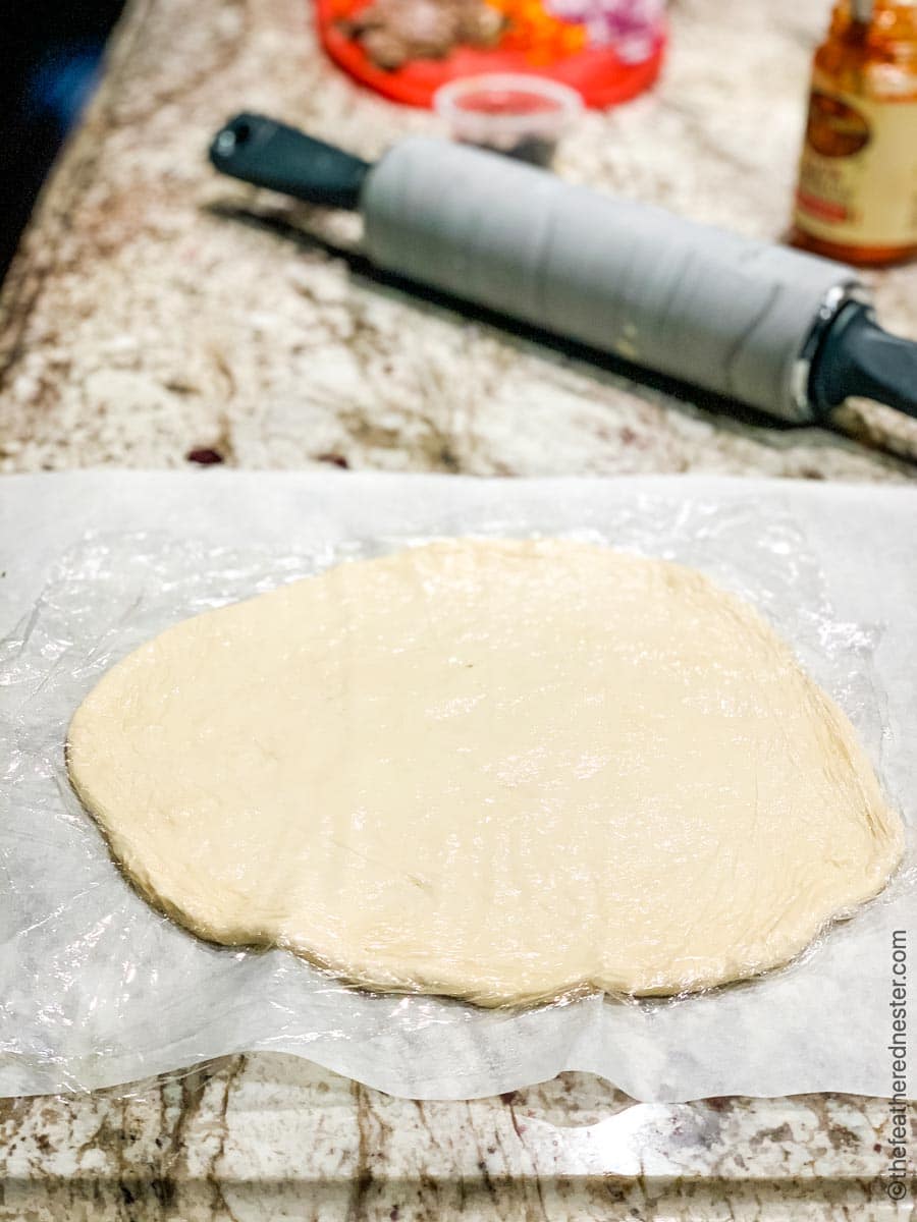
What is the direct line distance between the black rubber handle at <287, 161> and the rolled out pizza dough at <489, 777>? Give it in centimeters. 37.6 centimeters.
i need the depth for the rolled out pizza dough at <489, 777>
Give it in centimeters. 64.7 centimeters.
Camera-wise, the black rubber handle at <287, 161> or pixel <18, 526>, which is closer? Pixel <18, 526>.
